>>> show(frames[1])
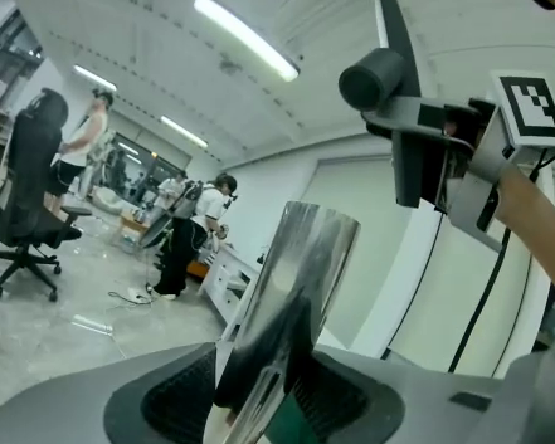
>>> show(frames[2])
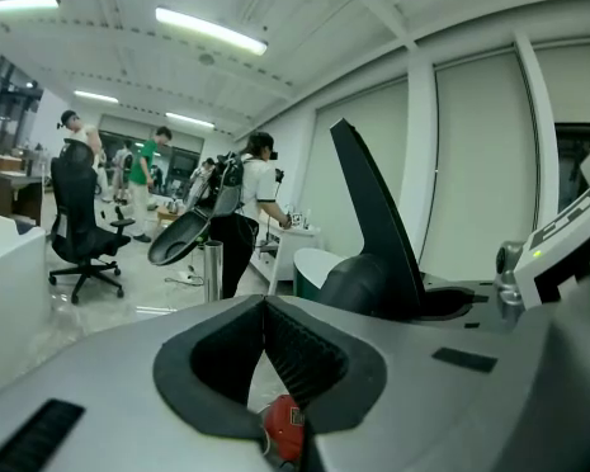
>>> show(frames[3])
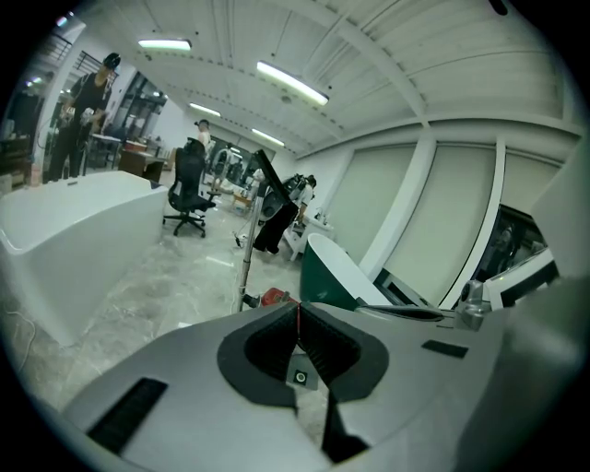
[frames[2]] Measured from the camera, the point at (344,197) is 7.2 feet away.
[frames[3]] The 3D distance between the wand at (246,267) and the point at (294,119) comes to 13.4 feet.
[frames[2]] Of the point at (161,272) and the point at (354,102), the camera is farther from the point at (354,102).
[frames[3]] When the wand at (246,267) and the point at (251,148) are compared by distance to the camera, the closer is the wand at (246,267).
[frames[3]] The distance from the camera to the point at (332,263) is 5.8 feet.
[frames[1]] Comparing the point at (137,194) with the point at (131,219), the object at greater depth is the point at (137,194).
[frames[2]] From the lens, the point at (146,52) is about 5.0 feet away.
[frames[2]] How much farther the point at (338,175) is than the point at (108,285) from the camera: 3.5 feet.
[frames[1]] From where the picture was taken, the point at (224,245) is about 7.6 feet away.
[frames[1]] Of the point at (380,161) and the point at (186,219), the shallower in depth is the point at (186,219).
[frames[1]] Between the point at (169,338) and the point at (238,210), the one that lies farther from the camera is the point at (238,210).
